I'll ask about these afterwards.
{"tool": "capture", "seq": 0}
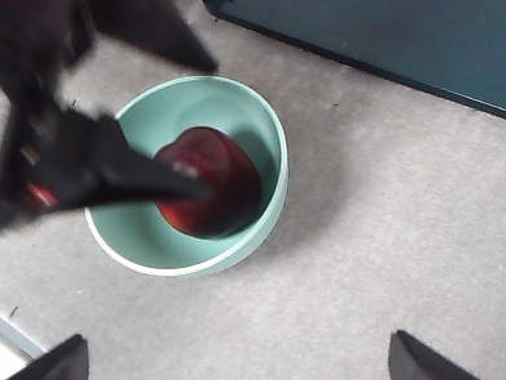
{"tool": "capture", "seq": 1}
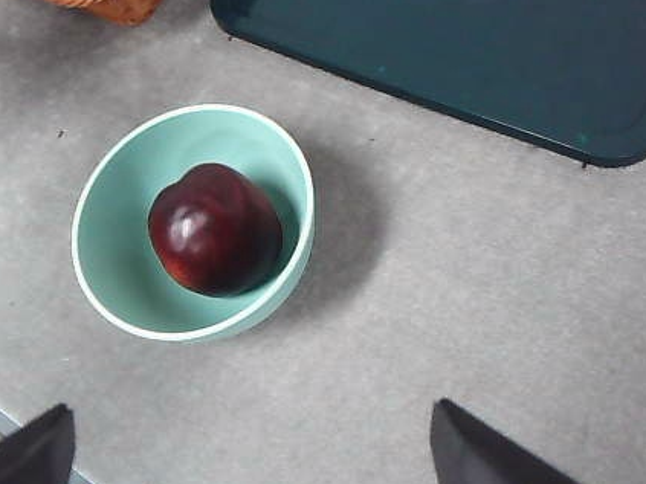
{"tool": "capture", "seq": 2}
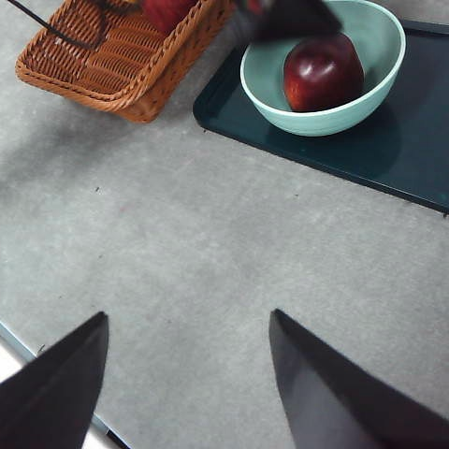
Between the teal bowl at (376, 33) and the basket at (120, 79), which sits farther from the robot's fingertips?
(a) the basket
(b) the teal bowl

a

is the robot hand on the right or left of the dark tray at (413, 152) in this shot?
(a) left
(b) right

a

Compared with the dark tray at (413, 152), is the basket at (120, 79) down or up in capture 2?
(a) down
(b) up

b

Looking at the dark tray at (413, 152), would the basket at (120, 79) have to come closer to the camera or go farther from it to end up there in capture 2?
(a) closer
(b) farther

a

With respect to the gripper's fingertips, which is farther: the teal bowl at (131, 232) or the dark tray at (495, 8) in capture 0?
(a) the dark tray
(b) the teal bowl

a

